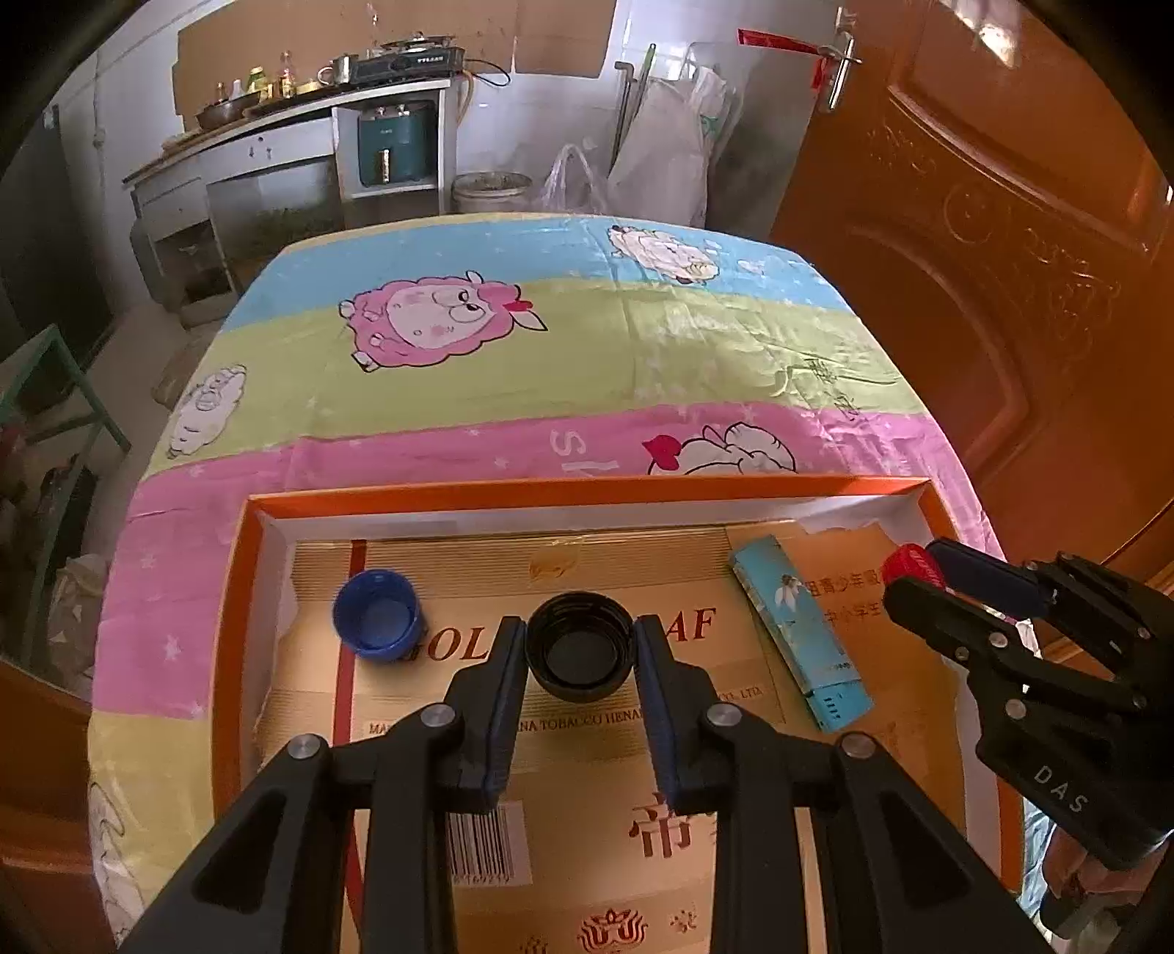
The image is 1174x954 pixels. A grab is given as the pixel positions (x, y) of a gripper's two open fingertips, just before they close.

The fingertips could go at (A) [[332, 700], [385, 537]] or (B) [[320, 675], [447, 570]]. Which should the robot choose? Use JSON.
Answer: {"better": "B", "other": "blocked"}

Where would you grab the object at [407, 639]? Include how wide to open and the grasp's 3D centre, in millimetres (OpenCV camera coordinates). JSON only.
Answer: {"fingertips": [[326, 667], [440, 575]], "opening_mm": 53, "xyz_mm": [-68, 37, 140]}

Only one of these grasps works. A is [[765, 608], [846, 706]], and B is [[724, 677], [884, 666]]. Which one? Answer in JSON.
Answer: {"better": "B", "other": "too_narrow"}

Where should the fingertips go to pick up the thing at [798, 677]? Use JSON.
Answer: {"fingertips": [[754, 657], [831, 615]]}

